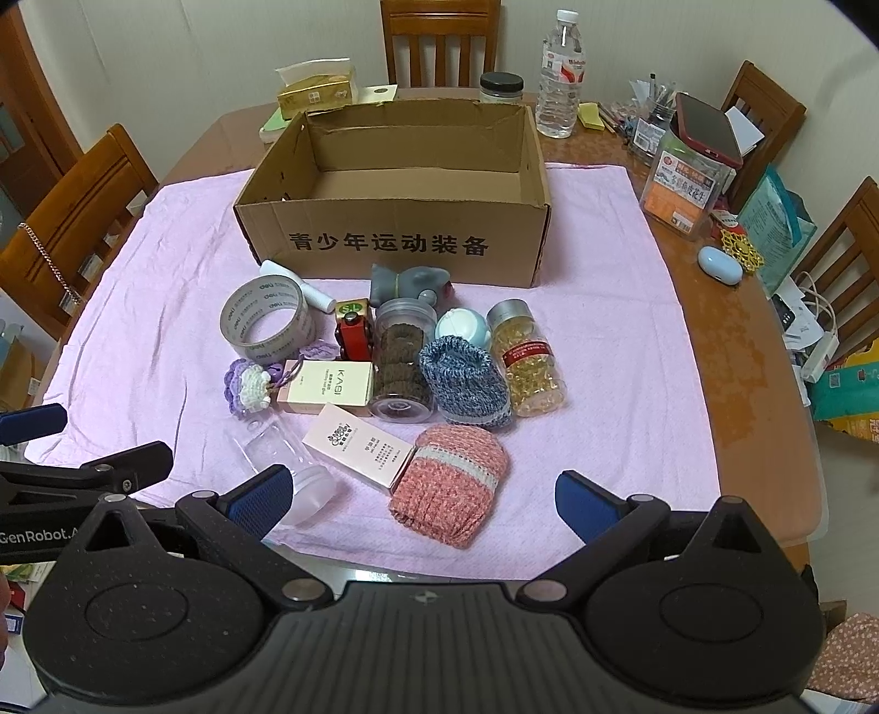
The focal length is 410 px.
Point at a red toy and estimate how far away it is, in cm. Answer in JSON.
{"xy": [355, 334], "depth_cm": 33.5}
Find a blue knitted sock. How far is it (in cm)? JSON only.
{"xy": [467, 385], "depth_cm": 27.8}
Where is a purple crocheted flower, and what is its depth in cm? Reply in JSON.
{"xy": [249, 391], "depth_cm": 32.4}
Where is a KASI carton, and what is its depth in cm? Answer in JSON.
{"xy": [328, 389], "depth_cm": 33.0}
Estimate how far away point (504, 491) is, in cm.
30.3
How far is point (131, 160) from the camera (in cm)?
57.0
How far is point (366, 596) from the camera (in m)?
0.055
